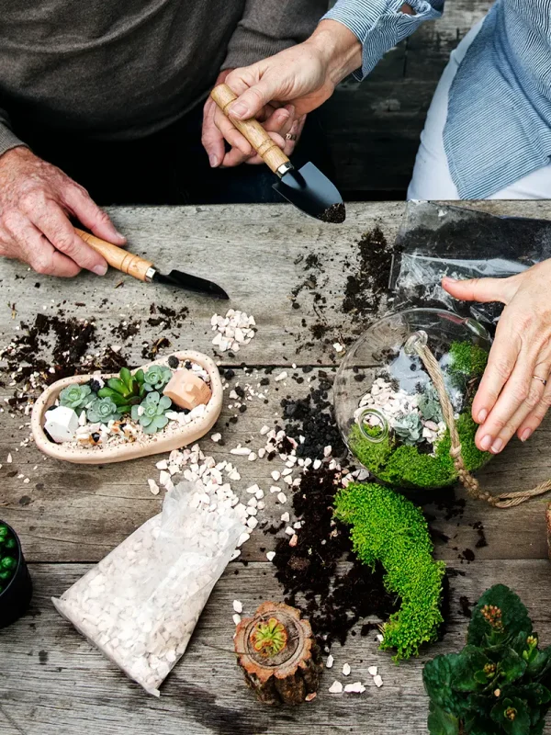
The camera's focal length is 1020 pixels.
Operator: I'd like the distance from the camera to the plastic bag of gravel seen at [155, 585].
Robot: Approximately 107.0 cm.
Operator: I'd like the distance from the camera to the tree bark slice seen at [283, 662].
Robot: Approximately 98.5 cm.
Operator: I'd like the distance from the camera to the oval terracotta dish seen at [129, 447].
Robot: Approximately 113.7 cm.
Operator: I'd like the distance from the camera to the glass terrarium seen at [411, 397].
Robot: Approximately 110.1 cm.
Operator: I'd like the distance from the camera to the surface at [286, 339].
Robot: Approximately 123.5 cm.
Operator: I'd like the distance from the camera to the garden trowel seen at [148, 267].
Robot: Approximately 124.7 cm.
